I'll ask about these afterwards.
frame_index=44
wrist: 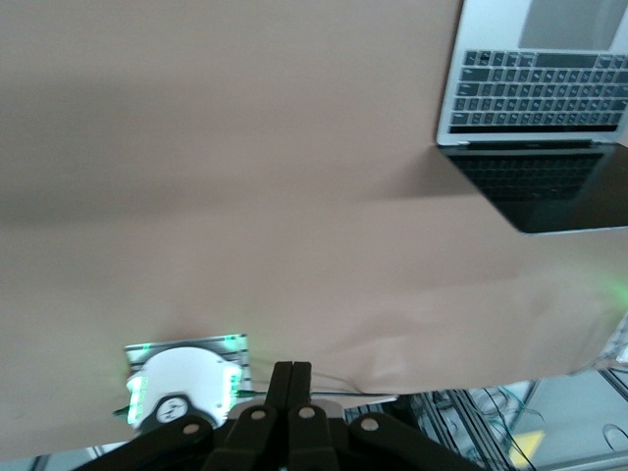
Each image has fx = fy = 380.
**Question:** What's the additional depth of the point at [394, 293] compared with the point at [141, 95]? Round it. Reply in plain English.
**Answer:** The point at [394, 293] sits 24cm further back.

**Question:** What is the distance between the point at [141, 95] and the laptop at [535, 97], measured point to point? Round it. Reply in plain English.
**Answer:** roughly 50cm

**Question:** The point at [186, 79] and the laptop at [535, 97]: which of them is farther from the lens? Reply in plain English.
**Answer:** The laptop at [535, 97], I'd say.

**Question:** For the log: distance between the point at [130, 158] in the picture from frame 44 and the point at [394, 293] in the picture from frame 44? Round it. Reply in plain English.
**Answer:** It's about 46cm.

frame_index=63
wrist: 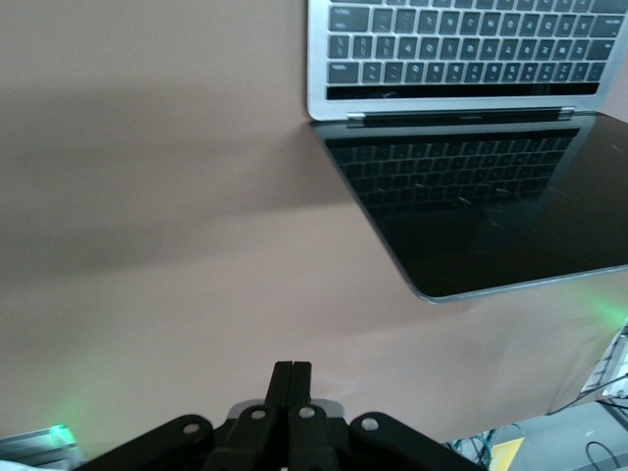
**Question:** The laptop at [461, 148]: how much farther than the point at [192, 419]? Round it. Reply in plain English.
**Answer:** By about 17cm.

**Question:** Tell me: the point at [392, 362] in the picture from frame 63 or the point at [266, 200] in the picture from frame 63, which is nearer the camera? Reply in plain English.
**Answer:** The point at [266, 200] in the picture from frame 63 is closer to the camera.

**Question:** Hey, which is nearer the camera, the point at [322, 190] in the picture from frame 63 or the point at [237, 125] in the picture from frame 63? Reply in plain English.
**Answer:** Pretty sure it's the point at [237, 125] in the picture from frame 63.

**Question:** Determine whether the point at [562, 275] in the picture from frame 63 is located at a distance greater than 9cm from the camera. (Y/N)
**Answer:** Y.

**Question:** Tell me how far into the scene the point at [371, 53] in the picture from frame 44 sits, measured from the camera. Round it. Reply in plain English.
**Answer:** The depth is 45cm.

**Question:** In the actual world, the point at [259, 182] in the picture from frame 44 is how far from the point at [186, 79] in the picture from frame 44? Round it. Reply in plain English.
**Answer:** ~15cm

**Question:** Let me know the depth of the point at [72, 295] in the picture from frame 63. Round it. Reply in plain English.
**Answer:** It's 34cm away.

